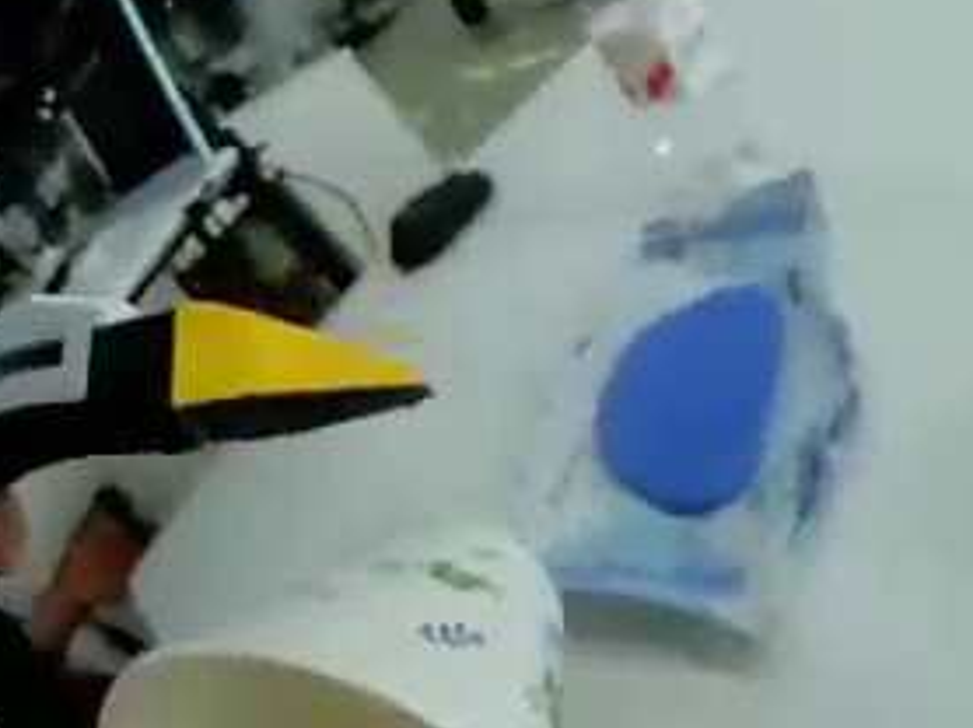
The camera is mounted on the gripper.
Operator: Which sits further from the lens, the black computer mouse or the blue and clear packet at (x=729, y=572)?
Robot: the black computer mouse
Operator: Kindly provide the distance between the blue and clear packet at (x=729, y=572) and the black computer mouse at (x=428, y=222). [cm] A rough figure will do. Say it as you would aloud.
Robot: thirty-eight centimetres
